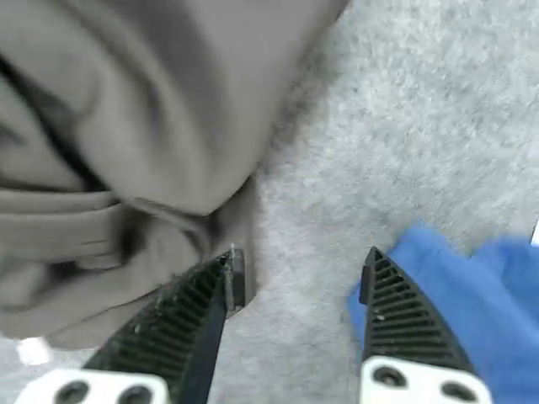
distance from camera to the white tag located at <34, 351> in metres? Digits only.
0.18
